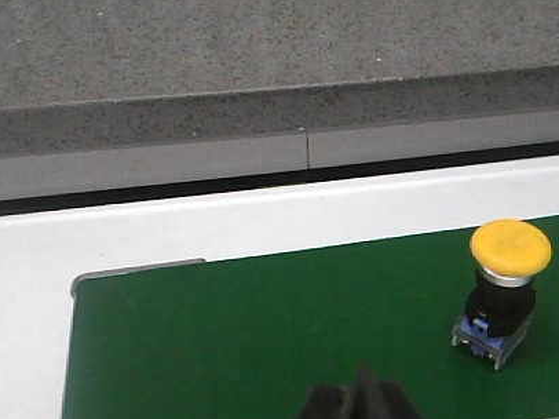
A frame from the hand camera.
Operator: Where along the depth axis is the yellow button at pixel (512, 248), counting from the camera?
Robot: 31 cm
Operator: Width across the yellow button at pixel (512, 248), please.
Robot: 4 cm
